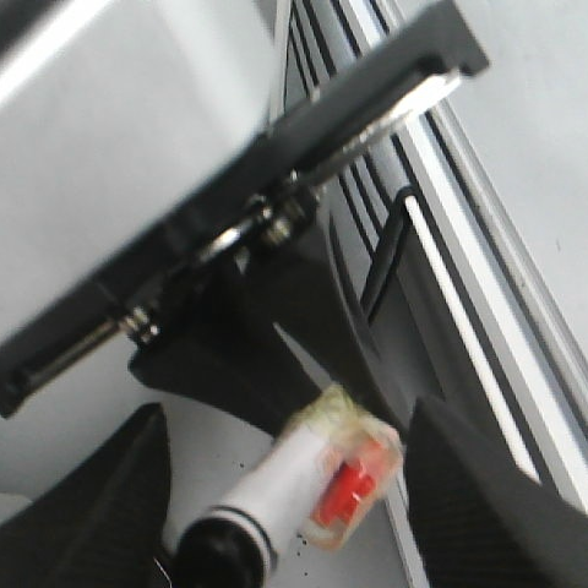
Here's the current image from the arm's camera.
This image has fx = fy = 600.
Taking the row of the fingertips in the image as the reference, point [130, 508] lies below it.
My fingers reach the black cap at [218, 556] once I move 0.014 m to the left, 0.007 m down and 0.021 m back.
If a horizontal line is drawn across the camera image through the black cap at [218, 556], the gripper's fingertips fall above it.
